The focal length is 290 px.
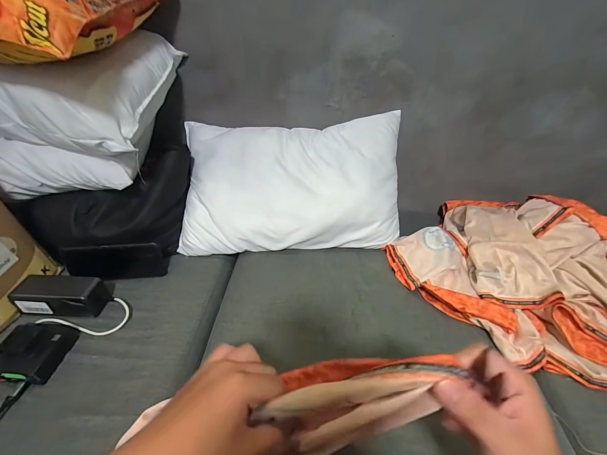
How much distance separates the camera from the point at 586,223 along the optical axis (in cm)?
56.6

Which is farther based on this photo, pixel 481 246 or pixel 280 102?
pixel 280 102

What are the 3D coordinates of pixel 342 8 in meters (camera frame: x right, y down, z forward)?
(0.076, -0.427, 0.557)

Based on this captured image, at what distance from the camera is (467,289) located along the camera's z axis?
21.63 inches

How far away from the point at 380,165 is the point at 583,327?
0.449m

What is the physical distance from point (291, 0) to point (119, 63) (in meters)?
0.339

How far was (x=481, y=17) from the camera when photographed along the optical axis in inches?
22.04

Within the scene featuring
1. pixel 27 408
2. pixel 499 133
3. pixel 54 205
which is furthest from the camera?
pixel 499 133

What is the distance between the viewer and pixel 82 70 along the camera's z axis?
0.456m

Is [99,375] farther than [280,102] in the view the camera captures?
No

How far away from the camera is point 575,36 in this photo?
595 mm

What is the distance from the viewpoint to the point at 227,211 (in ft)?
1.988

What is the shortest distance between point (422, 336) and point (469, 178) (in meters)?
0.556

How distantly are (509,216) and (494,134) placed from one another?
0.872ft

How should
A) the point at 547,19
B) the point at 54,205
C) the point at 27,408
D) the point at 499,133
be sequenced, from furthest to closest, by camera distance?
the point at 499,133
the point at 547,19
the point at 54,205
the point at 27,408

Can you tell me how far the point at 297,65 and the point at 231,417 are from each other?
0.638 meters

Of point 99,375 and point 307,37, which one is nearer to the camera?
point 99,375

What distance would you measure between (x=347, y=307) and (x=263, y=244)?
0.723 feet

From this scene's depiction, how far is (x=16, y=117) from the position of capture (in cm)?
44.1

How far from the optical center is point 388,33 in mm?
585

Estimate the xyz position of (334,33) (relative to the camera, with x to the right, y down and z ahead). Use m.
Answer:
(0.064, -0.398, 0.584)

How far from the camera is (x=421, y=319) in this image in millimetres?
515

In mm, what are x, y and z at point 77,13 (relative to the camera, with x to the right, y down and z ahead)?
(-291, -275, 367)
